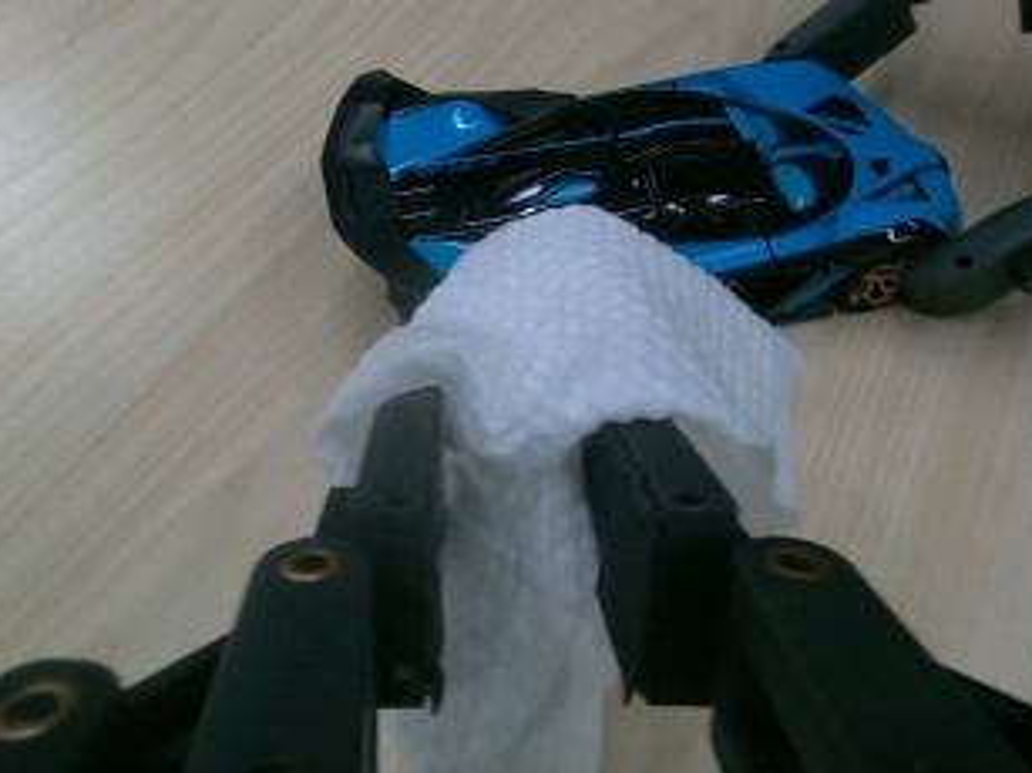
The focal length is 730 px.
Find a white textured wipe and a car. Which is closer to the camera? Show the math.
White textured wipe: at (576, 334), depth ≈ 9.9 cm
Car: at (754, 163), depth ≈ 16.3 cm
Depths: 9.9 < 16.3
Closer: white textured wipe
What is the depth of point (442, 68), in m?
0.228
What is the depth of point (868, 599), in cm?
6.4
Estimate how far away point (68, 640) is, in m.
0.136
